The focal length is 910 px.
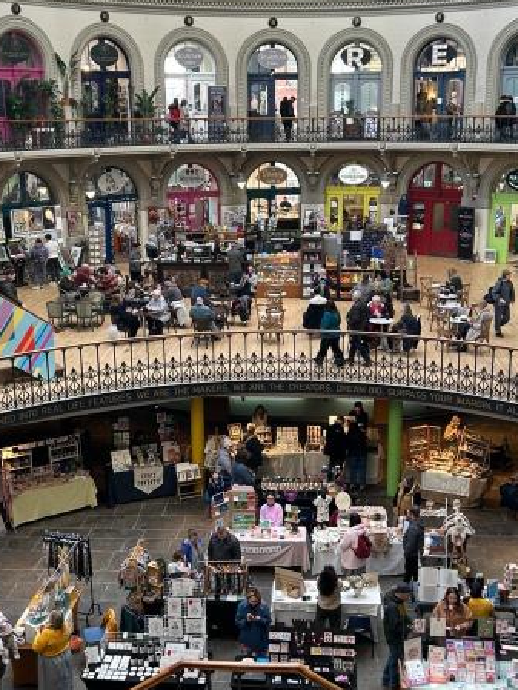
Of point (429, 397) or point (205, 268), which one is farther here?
point (205, 268)

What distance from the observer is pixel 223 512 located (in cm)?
1627

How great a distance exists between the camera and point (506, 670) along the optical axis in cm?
1107

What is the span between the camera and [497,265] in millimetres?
28283

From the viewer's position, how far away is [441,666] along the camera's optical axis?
1115cm

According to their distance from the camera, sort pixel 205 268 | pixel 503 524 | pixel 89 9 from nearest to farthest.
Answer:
pixel 503 524
pixel 205 268
pixel 89 9

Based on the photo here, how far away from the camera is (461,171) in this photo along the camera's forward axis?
2883cm

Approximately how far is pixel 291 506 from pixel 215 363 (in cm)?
331

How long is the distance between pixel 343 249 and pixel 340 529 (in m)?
12.6

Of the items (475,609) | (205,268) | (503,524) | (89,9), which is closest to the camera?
(475,609)

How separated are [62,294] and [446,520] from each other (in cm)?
1066

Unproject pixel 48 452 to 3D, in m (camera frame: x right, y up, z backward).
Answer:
(-4.10, -2.10, -17.77)

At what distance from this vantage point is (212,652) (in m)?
12.7

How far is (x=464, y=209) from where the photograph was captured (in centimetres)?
2900

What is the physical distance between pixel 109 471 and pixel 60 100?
537 inches

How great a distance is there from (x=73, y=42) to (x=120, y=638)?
20.8 metres

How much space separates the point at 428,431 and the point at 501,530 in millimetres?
2985

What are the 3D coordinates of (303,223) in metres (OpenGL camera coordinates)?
(1.51, 4.10, -30.79)

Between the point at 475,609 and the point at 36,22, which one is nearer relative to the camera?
the point at 475,609

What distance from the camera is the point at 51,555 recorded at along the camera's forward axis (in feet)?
47.0

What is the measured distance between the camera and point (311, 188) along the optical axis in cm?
3065

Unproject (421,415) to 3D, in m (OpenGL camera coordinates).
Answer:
(3.56, -1.55, -19.89)
